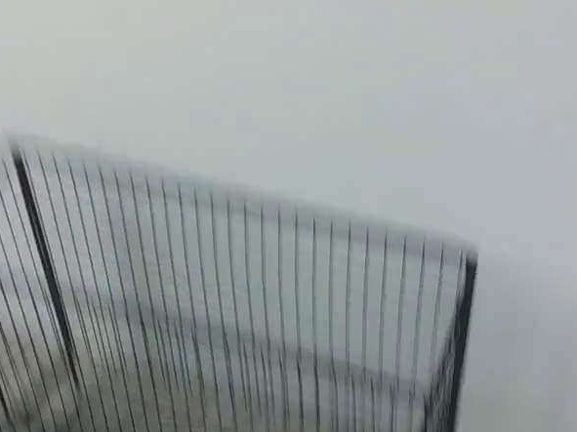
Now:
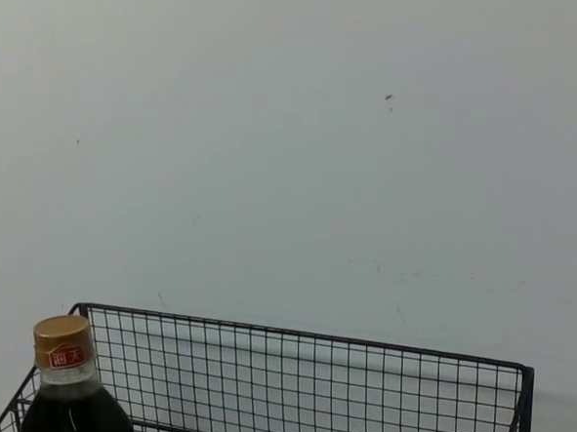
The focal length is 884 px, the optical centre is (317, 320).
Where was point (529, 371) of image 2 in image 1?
[472, 266]
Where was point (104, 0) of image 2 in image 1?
out of view
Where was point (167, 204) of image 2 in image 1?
[106, 63]
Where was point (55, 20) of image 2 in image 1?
out of view
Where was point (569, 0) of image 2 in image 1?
out of view
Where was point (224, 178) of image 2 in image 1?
[166, 43]
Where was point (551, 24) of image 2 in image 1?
out of view
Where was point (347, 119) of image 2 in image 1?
out of view
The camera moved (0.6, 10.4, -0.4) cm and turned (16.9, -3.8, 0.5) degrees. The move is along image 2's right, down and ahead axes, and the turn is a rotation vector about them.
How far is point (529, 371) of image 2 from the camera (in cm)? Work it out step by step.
Match in image 1: (472, 266)
Lens distortion: small
With the camera's turn undone = (472, 266) rotated by (-16.9, 3.8, -0.5) degrees = (539, 530)
Disparity in y = 530 − 371 = 159 px
Pixels from centre = 530 − 320 = 210 px
Depth = (focal length × move down − pixels from centre × move ahead) / disparity = (884 × 10.4 − 210 × (-0.4)) / 159 = (9193.6 − (-84)) / 159 = 9277.6 / 159 = 58.3 cm
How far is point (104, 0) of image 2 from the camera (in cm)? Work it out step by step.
Match in image 1: out of view, so can't triangulate
Depth ≈ 66.3 cm
